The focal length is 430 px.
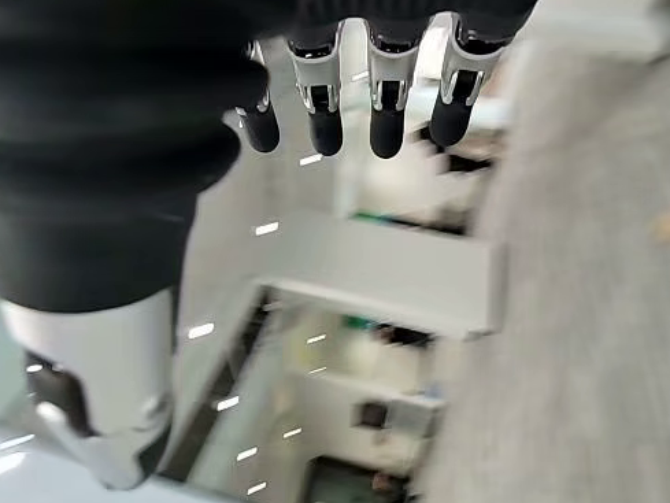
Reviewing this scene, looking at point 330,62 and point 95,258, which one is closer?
point 95,258

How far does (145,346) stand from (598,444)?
1.556 metres

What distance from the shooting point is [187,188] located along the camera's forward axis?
2.28 inches

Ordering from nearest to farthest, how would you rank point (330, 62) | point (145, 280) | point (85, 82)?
point (85, 82) < point (145, 280) < point (330, 62)

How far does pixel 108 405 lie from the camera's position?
8.2 centimetres

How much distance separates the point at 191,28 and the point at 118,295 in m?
0.039

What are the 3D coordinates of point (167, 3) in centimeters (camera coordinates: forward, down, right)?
(4.5, -2.5, -1.7)

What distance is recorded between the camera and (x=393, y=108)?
0.161m

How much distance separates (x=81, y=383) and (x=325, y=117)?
0.392 feet

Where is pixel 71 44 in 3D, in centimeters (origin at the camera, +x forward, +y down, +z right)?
(4.3, -2.0, -2.5)

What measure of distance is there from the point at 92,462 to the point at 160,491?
476 millimetres

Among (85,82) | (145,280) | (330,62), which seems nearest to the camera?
(85,82)

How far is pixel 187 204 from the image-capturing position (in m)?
0.061

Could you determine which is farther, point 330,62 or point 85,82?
point 330,62

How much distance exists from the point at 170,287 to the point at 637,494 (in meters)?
1.377

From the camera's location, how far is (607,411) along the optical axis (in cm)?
126.2

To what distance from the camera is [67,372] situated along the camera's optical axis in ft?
0.237

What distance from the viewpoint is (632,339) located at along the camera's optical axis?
1239mm

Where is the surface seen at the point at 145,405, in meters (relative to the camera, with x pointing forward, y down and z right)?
(0.087, 0.031, -0.038)

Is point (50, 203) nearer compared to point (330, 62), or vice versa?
point (50, 203)

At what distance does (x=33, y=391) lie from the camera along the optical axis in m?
0.078

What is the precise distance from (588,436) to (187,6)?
163.1 cm

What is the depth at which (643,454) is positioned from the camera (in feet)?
3.464
